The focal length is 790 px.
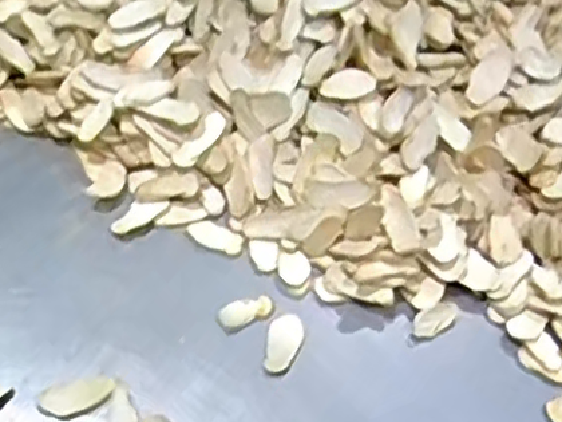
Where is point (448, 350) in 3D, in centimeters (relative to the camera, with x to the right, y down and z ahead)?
(9.9, 8.2, 46.9)

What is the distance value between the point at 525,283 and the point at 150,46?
0.293m

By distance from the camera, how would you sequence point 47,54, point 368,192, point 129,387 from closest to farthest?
point 129,387, point 368,192, point 47,54

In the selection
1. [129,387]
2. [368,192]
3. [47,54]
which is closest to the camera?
[129,387]

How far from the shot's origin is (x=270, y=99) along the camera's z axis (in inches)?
20.39

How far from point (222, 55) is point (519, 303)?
0.248 metres

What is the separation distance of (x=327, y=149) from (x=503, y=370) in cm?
16.8

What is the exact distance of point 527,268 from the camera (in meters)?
0.487

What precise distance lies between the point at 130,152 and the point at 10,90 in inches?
4.07

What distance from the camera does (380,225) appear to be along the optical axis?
19.03 inches

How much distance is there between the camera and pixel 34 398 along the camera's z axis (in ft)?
1.417

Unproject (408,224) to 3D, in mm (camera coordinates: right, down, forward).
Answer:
(76, 8, 475)

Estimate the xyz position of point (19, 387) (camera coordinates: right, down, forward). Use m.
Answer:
(-0.144, 0.097, 0.435)

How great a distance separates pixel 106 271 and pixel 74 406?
86 mm

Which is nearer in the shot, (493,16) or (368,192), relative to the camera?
(368,192)

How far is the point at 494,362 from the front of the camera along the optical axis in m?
0.467

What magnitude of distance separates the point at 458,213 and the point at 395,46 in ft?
0.398

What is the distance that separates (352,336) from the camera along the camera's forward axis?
47.1cm

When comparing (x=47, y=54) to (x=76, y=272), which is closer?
(x=76, y=272)

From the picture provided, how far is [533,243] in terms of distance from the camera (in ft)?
1.613

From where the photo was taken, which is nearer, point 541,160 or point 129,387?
point 129,387

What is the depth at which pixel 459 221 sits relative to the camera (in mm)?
488

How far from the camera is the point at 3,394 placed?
0.430 m
